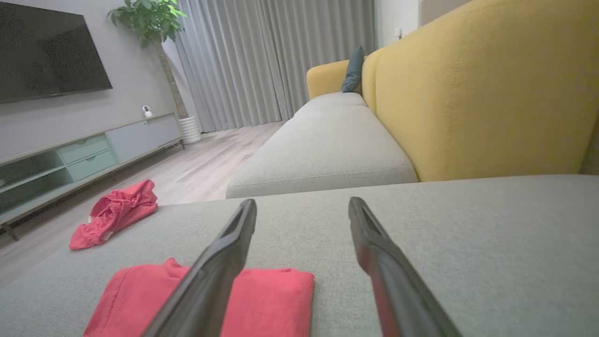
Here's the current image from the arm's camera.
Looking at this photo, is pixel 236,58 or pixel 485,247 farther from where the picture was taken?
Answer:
Pixel 236,58.
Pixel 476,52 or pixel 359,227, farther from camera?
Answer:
Pixel 476,52.
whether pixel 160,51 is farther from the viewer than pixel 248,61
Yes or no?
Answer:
No.
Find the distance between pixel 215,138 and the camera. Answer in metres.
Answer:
Approximately 3.51 meters.
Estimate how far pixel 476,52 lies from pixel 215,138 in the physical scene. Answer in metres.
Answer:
Approximately 3.53 meters.
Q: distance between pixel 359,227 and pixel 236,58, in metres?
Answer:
Approximately 4.14 meters.
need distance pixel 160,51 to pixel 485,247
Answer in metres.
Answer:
Approximately 3.91 meters.
